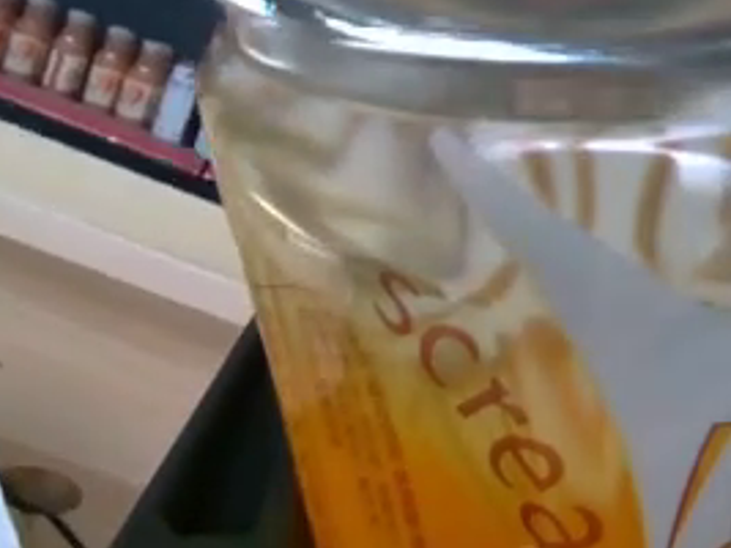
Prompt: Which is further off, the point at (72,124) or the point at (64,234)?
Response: the point at (72,124)

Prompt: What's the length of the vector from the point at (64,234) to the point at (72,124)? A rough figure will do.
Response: 148 centimetres

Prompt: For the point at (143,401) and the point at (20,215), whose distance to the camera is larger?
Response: the point at (143,401)

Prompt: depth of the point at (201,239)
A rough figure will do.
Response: 45 centimetres

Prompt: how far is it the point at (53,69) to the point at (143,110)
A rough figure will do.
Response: 18 centimetres

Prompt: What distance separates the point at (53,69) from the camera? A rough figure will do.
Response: 180 centimetres

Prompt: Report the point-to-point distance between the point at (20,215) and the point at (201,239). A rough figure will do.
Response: 8 centimetres

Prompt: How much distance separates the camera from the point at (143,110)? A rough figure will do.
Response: 183 centimetres

